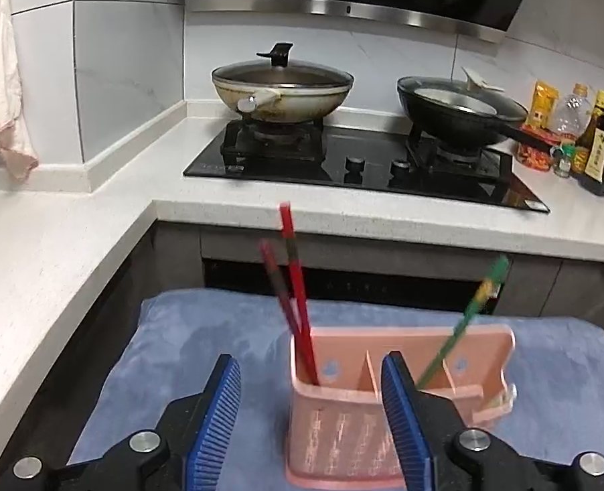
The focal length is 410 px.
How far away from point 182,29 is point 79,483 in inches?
48.16

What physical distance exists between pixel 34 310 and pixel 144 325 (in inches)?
5.80

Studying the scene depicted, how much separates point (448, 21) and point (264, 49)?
52.2cm

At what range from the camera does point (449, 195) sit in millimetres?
776

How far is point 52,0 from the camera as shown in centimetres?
51.2

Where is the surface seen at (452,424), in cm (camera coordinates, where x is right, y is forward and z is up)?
(3.3, 8.1, -3.9)

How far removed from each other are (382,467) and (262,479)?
0.111 m

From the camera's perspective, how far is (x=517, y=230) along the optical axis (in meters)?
0.683

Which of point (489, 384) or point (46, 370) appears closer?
point (489, 384)

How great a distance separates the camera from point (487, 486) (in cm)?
5.9

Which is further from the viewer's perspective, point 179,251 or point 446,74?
point 446,74

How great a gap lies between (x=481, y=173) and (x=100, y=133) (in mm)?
818

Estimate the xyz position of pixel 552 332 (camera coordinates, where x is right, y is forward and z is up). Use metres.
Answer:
(0.371, 0.522, -0.128)

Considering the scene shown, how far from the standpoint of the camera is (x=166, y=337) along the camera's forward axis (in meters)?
0.481

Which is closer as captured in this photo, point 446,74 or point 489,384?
point 489,384

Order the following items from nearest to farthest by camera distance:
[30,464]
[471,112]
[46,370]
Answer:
[30,464]
[46,370]
[471,112]

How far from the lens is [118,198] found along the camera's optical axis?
2.216 feet

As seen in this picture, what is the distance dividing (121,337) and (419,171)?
68.4 centimetres

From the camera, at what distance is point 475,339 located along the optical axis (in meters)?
0.319

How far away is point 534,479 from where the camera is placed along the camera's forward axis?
2.49 inches

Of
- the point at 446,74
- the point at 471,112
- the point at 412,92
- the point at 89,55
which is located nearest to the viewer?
the point at 89,55

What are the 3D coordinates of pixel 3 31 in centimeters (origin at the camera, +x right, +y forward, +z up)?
(-52.2, 50.6, 37.7)

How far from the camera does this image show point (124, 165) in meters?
0.807
